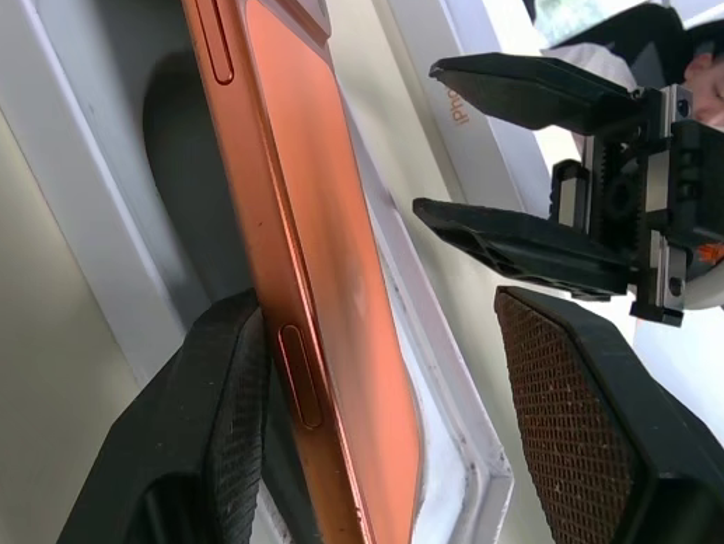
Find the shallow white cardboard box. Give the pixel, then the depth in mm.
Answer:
[97,198], 92 mm

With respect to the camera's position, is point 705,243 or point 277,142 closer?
point 277,142

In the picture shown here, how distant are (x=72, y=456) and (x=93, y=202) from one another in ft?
0.140

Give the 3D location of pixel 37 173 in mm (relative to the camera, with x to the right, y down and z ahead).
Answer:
(-59, -18, 95)

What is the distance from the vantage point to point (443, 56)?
0.284 meters

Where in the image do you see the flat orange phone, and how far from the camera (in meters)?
(305, 269), 0.090 meters

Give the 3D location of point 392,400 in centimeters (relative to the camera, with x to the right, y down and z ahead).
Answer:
(0.8, 3.5, 15.0)

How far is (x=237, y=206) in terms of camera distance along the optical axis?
0.092m

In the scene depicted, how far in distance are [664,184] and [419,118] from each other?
130mm

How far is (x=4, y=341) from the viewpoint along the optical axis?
85 mm

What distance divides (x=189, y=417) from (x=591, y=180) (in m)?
0.188

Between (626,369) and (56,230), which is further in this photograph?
(56,230)

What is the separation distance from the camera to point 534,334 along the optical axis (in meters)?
0.088

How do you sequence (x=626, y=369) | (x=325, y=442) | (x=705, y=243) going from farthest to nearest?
(x=705, y=243) > (x=325, y=442) > (x=626, y=369)

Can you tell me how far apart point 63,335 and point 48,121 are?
3.7 centimetres

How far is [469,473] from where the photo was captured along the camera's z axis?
0.665 feet

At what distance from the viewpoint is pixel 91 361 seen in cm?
9.5

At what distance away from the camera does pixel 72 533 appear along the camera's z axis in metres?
0.058

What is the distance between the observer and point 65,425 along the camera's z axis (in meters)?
0.088
